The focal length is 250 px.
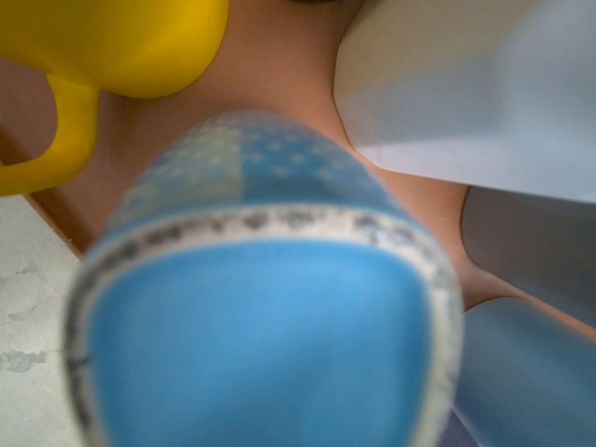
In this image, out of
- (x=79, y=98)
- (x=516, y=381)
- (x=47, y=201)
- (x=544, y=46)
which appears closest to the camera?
(x=544, y=46)

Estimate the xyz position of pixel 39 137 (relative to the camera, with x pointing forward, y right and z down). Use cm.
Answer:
(10.1, -12.2, -3.8)

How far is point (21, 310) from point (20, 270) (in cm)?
2.4

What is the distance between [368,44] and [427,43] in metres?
0.030

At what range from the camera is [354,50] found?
9.8 centimetres

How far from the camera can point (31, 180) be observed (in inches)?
2.87

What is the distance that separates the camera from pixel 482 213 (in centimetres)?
14.4

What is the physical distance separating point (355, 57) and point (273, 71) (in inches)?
1.49

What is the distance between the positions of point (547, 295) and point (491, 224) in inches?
1.33

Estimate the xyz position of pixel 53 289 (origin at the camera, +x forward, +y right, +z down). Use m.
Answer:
(0.125, -0.139, 0.035)

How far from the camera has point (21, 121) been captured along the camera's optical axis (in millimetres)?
98

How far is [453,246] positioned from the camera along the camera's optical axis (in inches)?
6.35

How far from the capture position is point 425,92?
6.9 centimetres

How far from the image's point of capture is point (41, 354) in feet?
0.441

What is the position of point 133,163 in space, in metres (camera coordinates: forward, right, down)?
(0.113, -0.081, -0.028)

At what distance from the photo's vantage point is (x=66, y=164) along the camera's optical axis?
0.086m

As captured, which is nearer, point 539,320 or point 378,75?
point 378,75

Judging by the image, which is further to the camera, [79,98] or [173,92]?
[173,92]

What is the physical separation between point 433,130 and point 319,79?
0.217 ft

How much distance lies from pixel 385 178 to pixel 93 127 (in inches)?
5.46

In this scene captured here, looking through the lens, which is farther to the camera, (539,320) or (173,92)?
(539,320)

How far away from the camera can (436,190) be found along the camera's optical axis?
0.489 ft

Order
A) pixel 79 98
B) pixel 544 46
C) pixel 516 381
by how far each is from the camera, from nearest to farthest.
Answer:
pixel 544 46, pixel 79 98, pixel 516 381
